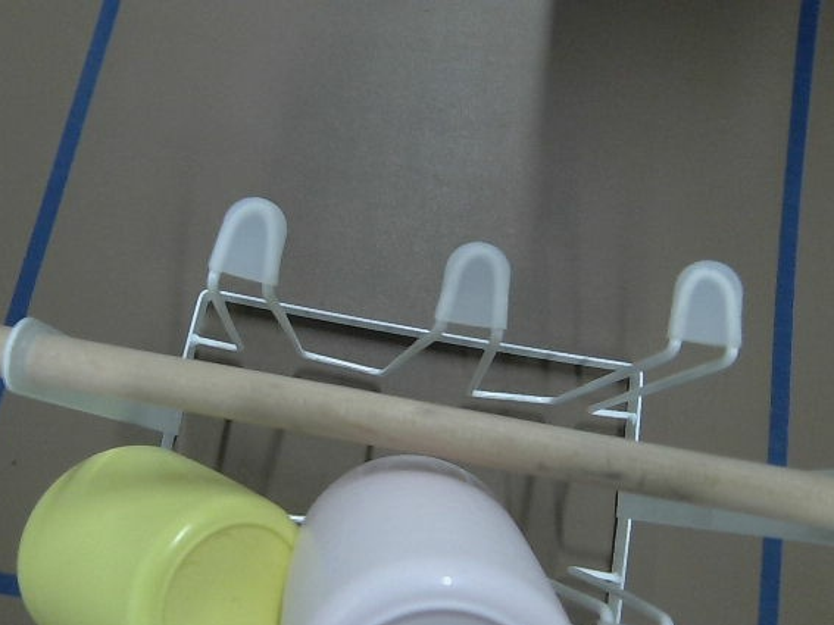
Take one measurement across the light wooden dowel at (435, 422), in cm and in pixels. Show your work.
Real span ≈ 1.2 cm
Edges: (430, 453), (438, 405)
Apparent span = √((438 - 430)² + (453 - 405)²) = 49 px
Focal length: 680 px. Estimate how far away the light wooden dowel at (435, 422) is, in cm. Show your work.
Depth = focal length · real span / apparent span = 680 · 1.2 / 49 = 16.7 cm
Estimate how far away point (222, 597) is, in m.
0.180
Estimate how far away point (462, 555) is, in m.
0.165
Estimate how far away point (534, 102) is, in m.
0.384
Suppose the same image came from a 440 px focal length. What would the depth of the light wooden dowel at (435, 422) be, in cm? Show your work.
Depth = focal length · real span / apparent span = 440 · 1.2 / 49 = 10.8 cm
